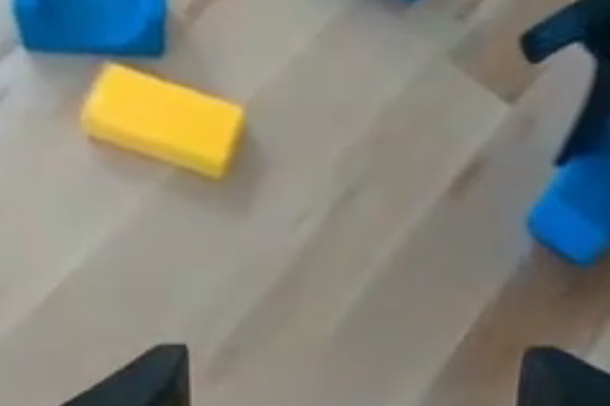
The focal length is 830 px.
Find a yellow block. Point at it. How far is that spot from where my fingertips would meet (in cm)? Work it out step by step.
Where the fingertips would meet: pixel (370, 389), depth ~ 11.0 cm
Yellow block: pixel (149, 113), depth ~ 33.8 cm
Ahead = object depth - fingertip depth = 33.8 - 11.0 = 22.8 cm
Right of the fingertips ~ -6.9 cm
Down from the fingertips ~ -7.3 cm
Total distance = sqrt(ahead**2 + right**2 + down**2) = sqrt(22.8**2 + (-6.9)**2 + (-7.3)**2) = 24.9 cm
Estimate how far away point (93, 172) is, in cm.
34.1
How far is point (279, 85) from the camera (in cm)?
36.9
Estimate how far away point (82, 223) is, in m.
0.332
